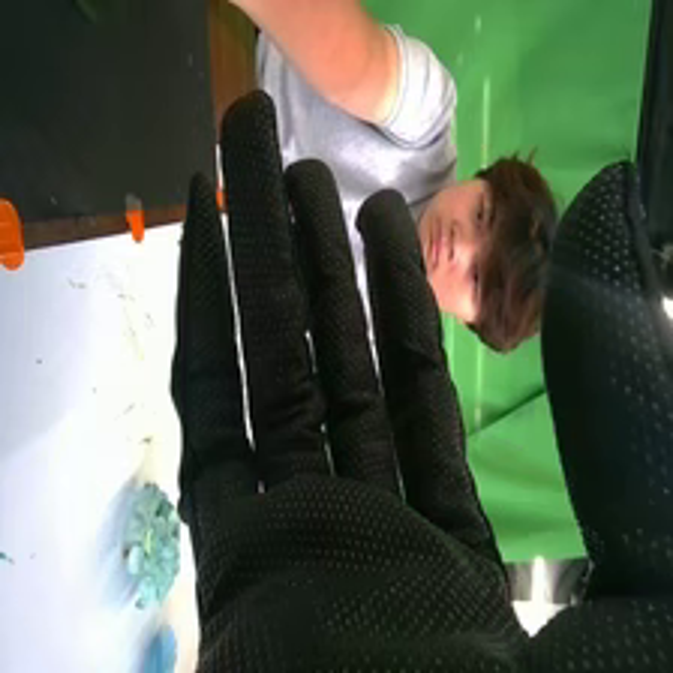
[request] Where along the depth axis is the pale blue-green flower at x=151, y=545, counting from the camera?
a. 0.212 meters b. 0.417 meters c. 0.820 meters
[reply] a
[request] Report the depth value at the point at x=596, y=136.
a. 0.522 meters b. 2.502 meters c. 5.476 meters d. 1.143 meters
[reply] d
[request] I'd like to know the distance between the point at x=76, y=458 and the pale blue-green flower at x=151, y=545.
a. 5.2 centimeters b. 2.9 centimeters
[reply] a
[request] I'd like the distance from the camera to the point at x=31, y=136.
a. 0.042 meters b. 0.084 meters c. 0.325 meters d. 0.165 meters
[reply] d
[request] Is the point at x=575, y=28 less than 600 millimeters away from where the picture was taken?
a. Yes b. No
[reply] b
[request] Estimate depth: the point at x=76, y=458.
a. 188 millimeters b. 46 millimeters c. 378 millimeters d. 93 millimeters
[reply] a
